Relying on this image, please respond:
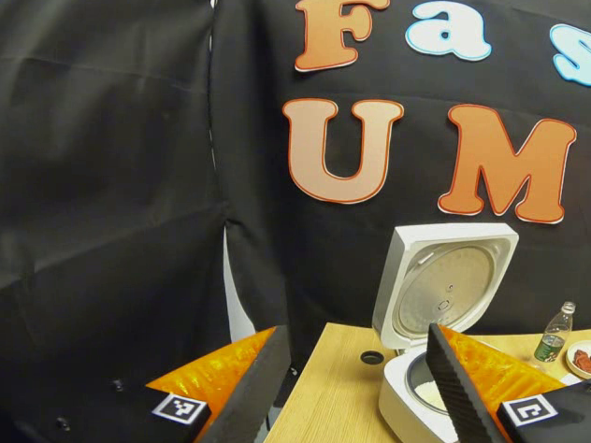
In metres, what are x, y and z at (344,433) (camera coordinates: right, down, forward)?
(0.060, 0.430, 0.402)

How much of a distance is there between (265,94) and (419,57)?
47.8 centimetres

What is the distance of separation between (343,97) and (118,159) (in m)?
0.590

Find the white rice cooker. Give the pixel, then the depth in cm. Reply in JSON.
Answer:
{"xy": [417, 421], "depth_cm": 29.8}

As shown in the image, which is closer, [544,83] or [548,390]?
[548,390]

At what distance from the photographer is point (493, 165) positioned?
603mm

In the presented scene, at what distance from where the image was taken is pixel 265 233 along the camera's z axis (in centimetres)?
99.9

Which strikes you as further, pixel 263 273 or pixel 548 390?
pixel 263 273

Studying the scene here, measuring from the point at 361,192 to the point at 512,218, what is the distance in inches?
16.44

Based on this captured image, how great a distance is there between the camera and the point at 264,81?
84.6 centimetres

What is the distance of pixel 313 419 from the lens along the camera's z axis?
44.8 cm

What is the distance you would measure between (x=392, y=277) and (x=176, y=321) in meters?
0.630

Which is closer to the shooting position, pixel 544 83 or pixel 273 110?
pixel 544 83

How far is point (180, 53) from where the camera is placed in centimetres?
70.6

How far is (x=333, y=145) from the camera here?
0.780m

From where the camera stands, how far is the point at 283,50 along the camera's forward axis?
0.767 meters

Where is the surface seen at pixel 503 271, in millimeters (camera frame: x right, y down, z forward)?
(350, 104, 414)

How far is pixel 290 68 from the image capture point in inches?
30.58
